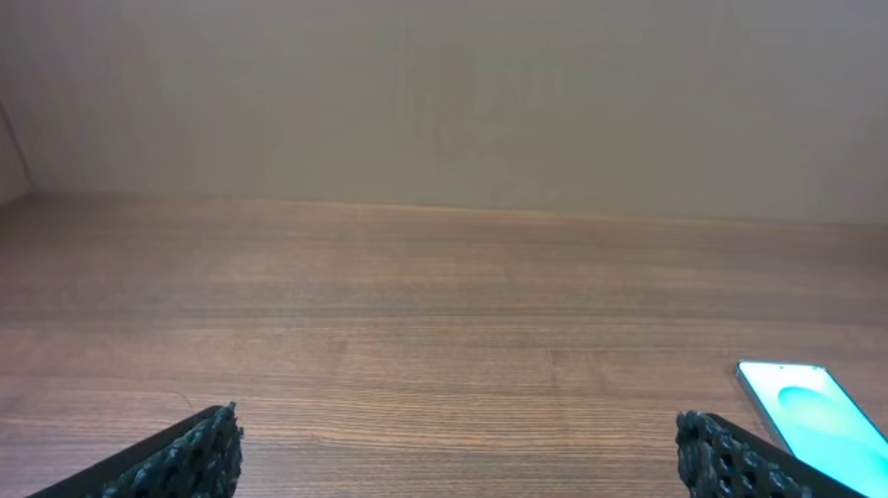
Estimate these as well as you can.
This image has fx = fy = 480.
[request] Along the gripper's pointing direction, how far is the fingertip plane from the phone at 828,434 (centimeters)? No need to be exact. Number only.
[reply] 16
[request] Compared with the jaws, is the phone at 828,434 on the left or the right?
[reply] right
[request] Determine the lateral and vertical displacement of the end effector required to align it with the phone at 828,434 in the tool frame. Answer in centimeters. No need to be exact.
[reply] right: 24 / down: 16
